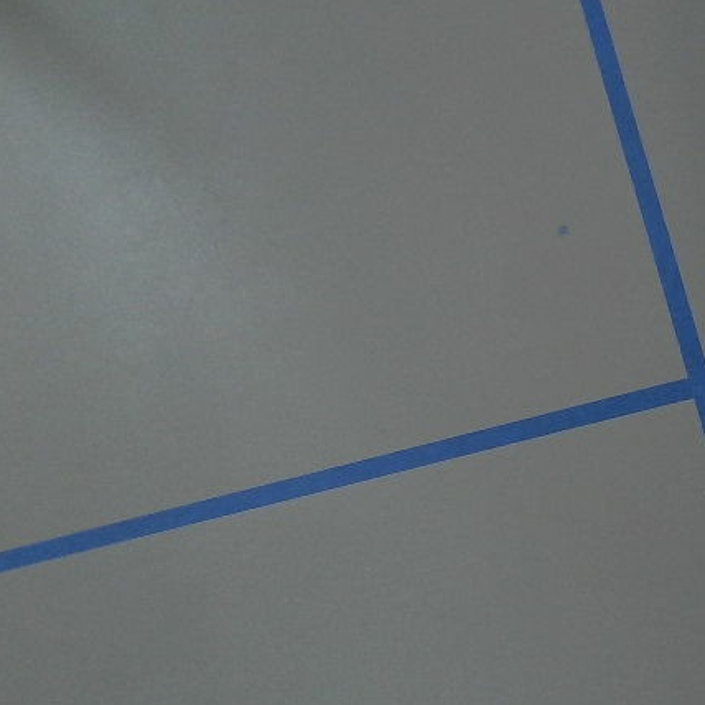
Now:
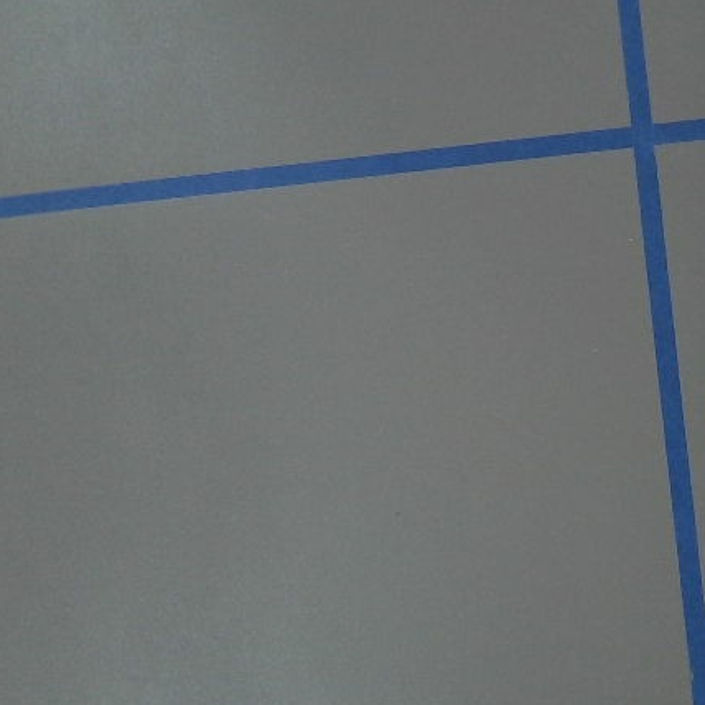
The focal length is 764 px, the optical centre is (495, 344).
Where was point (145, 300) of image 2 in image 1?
[234, 613]
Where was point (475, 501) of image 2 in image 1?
out of view
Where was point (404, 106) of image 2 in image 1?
[461, 388]
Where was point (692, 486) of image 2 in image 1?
out of view
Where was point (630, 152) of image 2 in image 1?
[691, 403]
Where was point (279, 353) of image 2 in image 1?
[369, 653]
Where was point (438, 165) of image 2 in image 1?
[502, 442]
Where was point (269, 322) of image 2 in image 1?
[356, 621]
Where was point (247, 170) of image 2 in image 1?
[319, 471]
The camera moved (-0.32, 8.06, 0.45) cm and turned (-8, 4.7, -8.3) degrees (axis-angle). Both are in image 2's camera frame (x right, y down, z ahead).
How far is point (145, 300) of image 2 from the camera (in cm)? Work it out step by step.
Match in image 1: (234, 613)
Lens distortion: small
Without the rotation = (234, 613) rotated by (8, -4.7, 8.3) degrees = (144, 461)
Disparity in y = 461 − 300 = 161 px
Pixels from centre = 461 − 344 = 117 px
Depth = (focal length × move down − pixels from centre × move ahead) / disparity = (764 × 8.06 − 117 × 0.45) / 161 = (6157.84 − 52.65) / 161 = 6105.19 / 161 = 37.9 cm
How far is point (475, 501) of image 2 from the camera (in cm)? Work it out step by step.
Match in image 1: out of view, so can't triangulate
Estimated depth ≈ 37.2 cm
